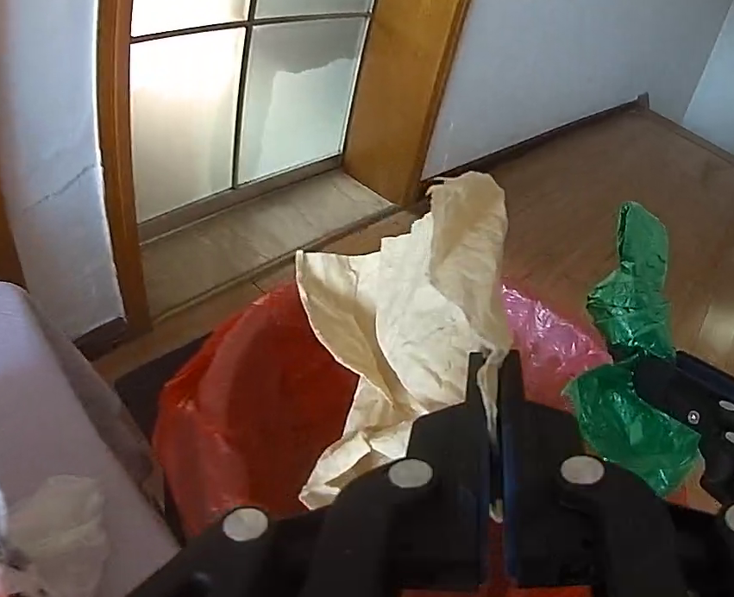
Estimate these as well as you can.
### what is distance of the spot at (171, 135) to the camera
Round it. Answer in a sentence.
It's roughly 1.3 metres from the lens.

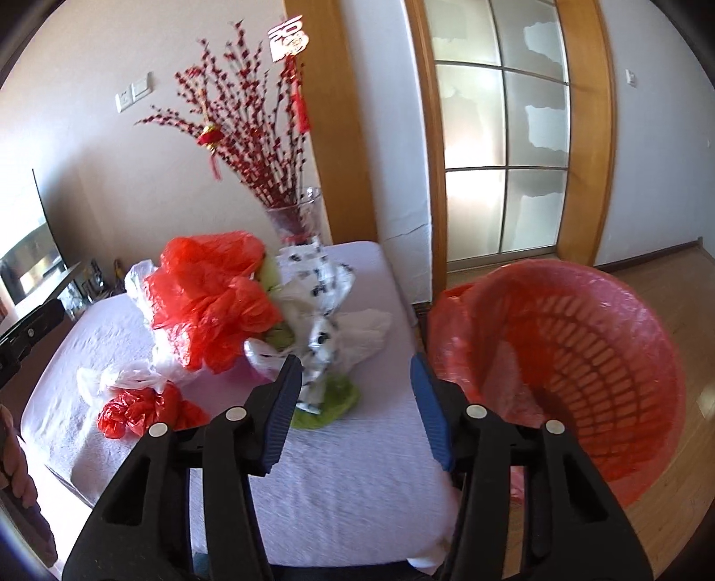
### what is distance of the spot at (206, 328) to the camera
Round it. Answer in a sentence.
It's roughly 0.2 metres from the lens.

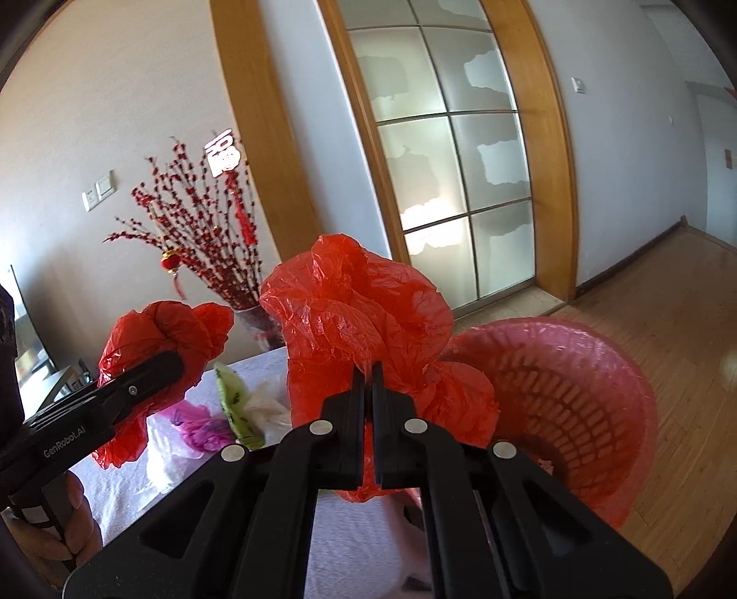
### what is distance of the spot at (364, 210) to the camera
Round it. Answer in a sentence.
It's roughly 0.9 metres from the lens.

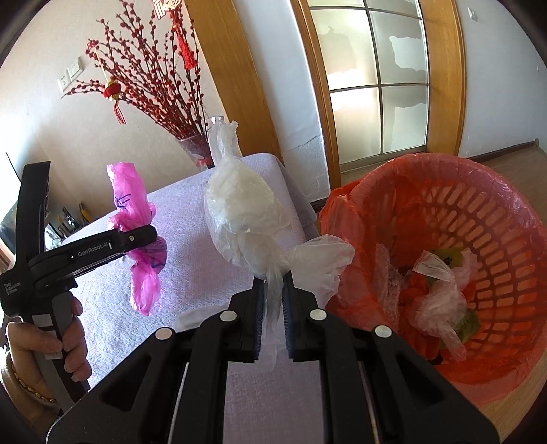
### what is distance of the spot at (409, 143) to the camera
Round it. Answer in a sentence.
It's roughly 1.2 metres from the lens.

